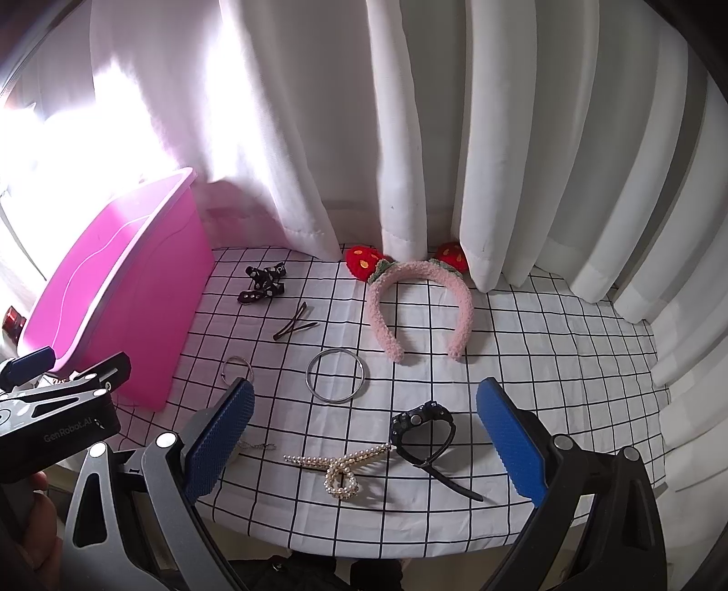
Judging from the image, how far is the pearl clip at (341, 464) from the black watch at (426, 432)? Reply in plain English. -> 10.2 centimetres or so.
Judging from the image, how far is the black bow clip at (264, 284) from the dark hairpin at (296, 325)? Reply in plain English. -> 8.2 centimetres or so.
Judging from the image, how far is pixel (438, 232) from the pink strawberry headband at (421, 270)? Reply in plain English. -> 7.9 centimetres or so.
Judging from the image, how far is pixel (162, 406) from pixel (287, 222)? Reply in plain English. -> 32.8 centimetres or so.
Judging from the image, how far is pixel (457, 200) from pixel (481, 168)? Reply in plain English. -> 8.7 centimetres or so.
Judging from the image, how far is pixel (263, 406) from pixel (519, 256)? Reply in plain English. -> 40.8 centimetres or so.
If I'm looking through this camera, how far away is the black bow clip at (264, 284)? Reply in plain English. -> I'd estimate 39.7 centimetres.
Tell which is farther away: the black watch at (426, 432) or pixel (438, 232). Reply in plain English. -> Pixel (438, 232) is further.
